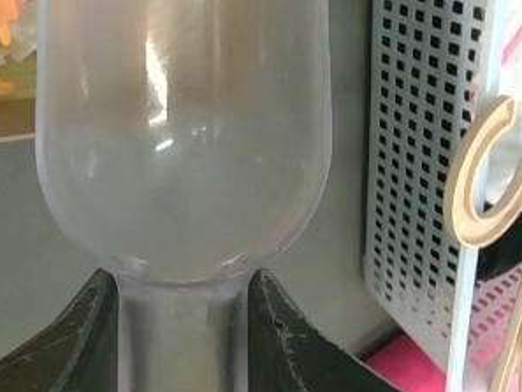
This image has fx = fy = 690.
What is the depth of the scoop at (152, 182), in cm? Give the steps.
Physical size ≈ 5.9 cm
Opposite edges: (41, 182), (324, 182)
Size in pixels = 324 - 41 = 283 px
Depth = focal length × physical size / size in pixels = 690 × 5.9 / 283 = 14.4 cm
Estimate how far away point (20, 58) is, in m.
0.272
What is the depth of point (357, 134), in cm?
44.2
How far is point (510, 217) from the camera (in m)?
0.355
